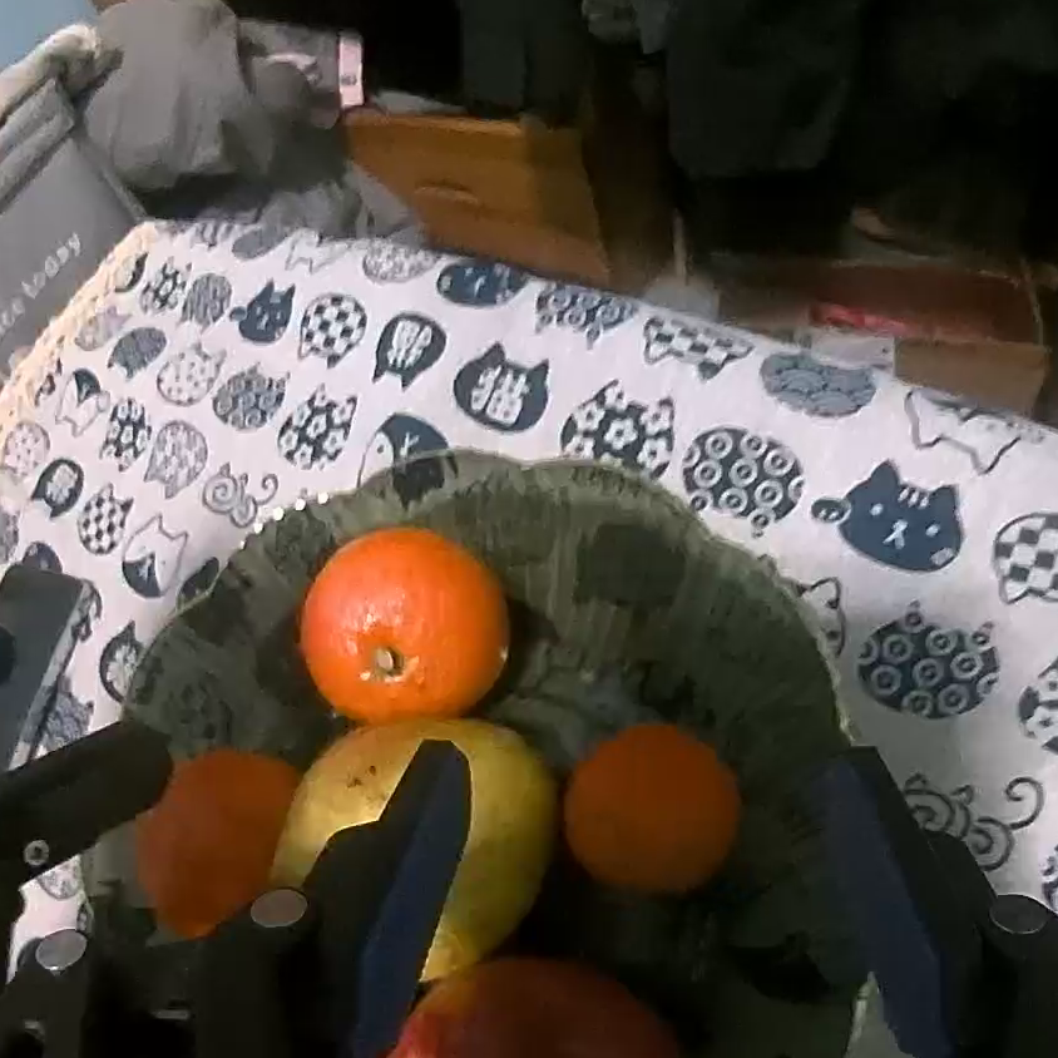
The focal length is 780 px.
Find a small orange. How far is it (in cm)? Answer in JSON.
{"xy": [652, 807], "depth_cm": 18.1}
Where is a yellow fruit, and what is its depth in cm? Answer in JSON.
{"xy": [513, 796], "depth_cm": 18.4}
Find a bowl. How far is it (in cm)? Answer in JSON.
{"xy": [638, 614], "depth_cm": 24.7}
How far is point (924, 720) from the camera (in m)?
0.206
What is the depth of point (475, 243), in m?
0.789
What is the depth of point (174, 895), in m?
0.178
